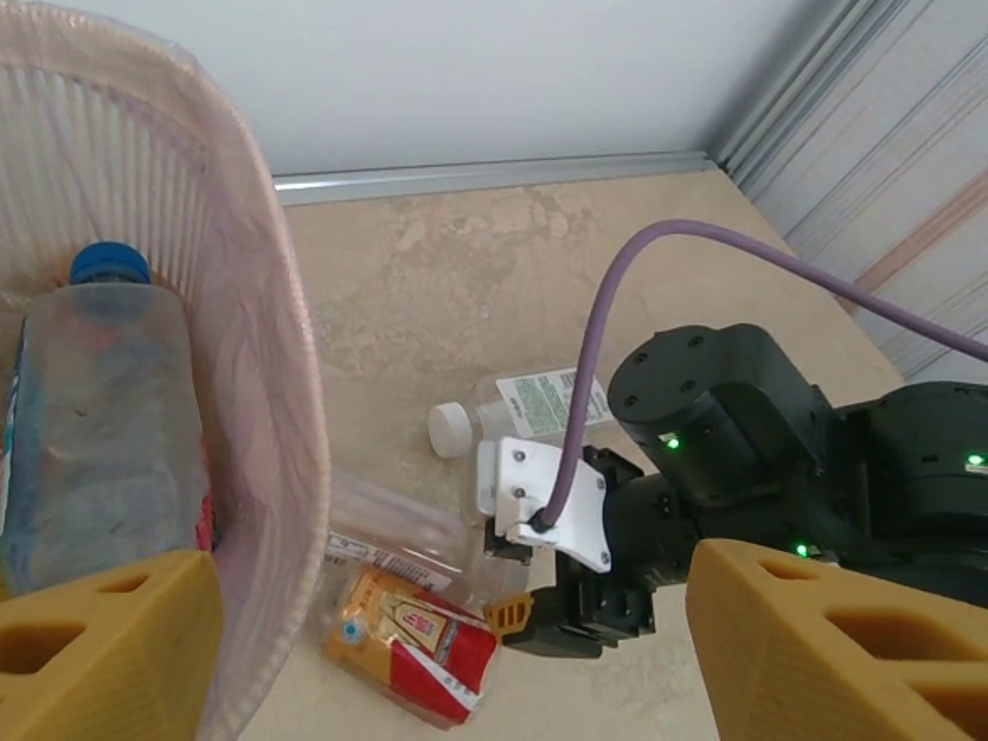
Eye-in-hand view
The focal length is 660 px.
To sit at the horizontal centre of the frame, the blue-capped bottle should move right.
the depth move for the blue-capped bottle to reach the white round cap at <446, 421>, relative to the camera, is farther
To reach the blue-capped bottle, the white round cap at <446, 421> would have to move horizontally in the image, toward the left.
